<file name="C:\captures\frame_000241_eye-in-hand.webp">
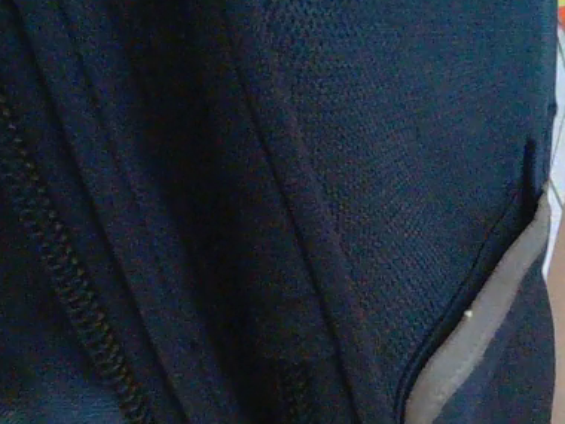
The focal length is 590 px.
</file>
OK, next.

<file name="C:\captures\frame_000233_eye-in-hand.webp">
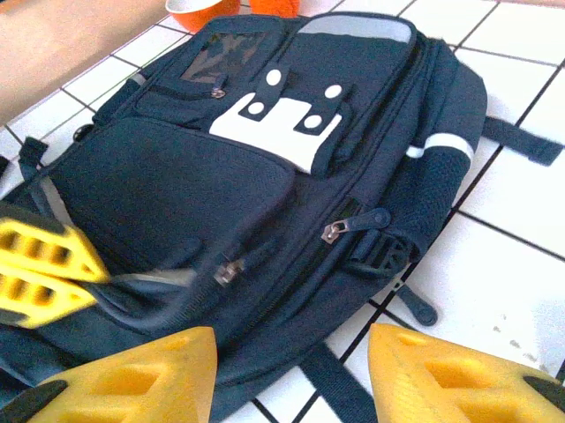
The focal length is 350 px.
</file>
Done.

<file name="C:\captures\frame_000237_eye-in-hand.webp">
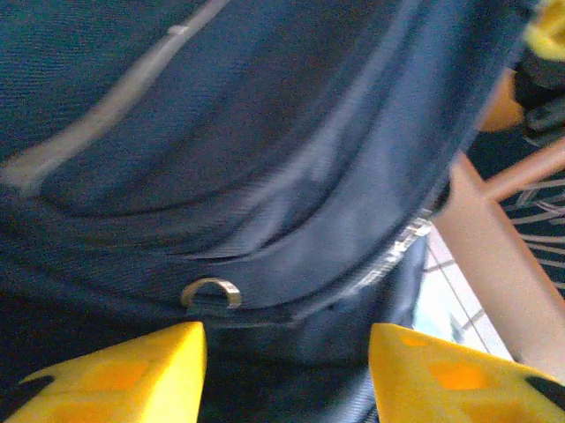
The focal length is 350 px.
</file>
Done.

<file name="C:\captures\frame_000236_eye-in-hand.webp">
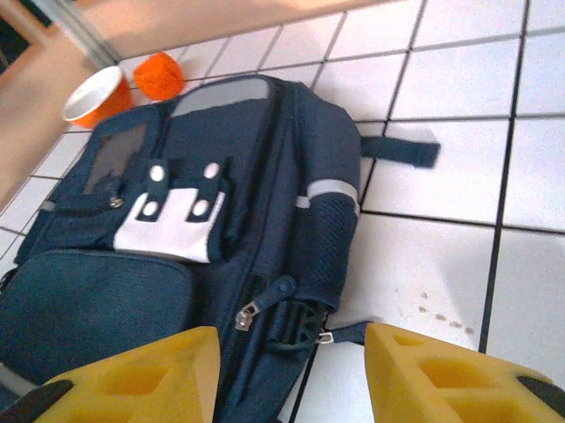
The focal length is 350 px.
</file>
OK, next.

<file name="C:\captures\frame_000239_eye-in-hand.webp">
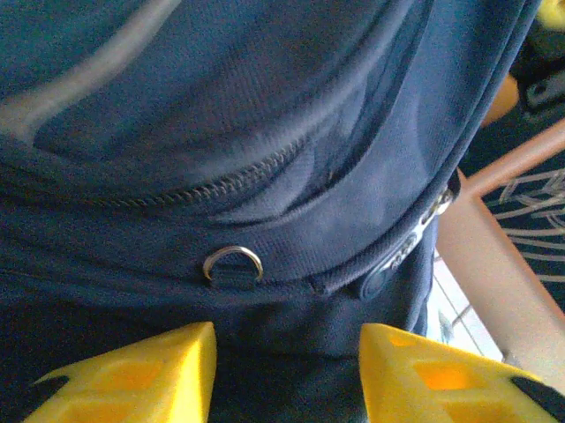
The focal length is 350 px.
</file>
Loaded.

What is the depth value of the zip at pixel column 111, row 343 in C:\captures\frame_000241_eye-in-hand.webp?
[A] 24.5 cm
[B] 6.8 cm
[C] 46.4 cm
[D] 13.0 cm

B

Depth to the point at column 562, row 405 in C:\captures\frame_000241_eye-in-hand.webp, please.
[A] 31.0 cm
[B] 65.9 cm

B

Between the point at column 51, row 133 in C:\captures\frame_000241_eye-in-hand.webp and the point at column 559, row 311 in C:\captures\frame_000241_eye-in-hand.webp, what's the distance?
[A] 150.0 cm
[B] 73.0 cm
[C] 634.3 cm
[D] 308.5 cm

B

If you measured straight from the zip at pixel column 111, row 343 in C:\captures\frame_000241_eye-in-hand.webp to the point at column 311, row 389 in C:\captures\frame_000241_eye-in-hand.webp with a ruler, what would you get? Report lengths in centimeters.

2.8 cm

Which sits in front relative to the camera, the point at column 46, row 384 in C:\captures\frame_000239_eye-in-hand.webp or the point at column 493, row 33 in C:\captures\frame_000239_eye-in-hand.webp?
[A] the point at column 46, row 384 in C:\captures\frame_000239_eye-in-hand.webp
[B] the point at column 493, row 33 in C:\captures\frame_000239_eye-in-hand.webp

A

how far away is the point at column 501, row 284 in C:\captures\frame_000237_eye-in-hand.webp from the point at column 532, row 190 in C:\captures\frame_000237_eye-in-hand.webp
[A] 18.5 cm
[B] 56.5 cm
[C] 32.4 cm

A

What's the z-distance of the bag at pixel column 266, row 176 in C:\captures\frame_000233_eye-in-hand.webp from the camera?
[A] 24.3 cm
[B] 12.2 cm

A

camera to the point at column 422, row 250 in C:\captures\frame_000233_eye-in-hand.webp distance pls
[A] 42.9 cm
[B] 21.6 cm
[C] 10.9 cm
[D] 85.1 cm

B

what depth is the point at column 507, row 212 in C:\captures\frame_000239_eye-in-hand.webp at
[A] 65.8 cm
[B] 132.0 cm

A

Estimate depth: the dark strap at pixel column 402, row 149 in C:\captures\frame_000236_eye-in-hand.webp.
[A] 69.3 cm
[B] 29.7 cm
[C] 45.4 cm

B

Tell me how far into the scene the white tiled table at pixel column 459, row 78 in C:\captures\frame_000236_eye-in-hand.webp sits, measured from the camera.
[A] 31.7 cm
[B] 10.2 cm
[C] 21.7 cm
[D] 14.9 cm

A

